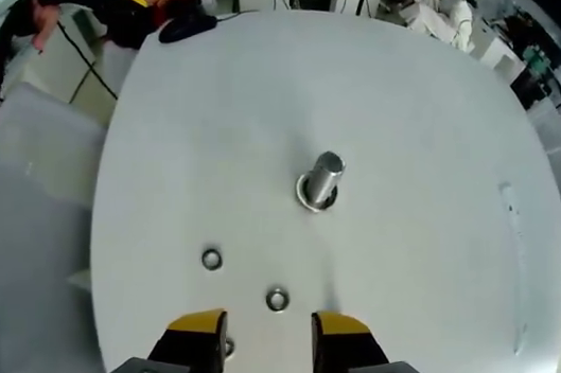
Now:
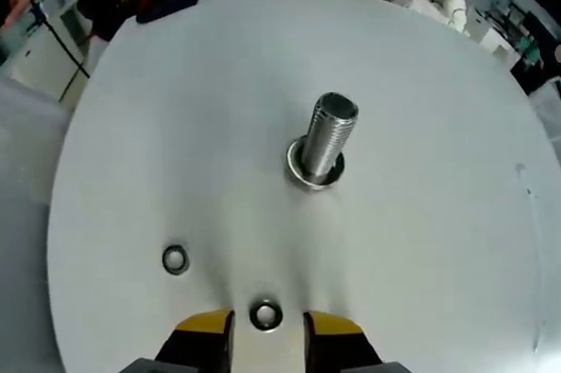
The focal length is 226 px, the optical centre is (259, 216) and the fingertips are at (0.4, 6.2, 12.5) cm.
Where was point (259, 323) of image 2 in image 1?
[272, 305]
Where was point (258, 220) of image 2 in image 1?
[273, 233]
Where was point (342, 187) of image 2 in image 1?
[336, 208]
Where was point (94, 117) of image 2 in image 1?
[129, 137]
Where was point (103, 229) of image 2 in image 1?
[146, 234]
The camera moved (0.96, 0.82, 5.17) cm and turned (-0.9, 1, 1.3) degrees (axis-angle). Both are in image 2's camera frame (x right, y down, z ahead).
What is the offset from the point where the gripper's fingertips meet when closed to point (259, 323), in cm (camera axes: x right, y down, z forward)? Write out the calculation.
In image 1: (272, 305)
Lens distortion: too large to triangulate
Depth by eye ≈ 12.0 cm
Right of the camera ≈ 0.0 cm
Down from the camera ≈ 6.2 cm
Offset = (right, down, depth) − fingertips = (0.0, 6.2, 12.0) − (0.4, 6.2, 12.5) = (-0.4, 0.0, -0.5) cm
Between the fingers? yes
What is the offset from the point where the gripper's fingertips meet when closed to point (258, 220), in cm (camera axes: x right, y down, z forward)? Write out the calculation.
In image 1: (273, 233)
Lens distortion: too large to triangulate
Depth by eye ≈ 13.7 cm
Right of the camera = (x − centre x) × depth ÷ focal length = (258 − 259) × 13.7 ÷ 226 = -0.1 cm
Down from the camera = (y − centre y) × depth ÷ focal length = (220 − 216) × 13.7 ÷ 226 = 0.2 cm
Offset = (right, down, depth) − fingertips = (-0.1, 0.2, 13.7) − (0.4, 6.2, 12.5) = (-0.5, -6.0, 1.2) cm
Between the fingers? no
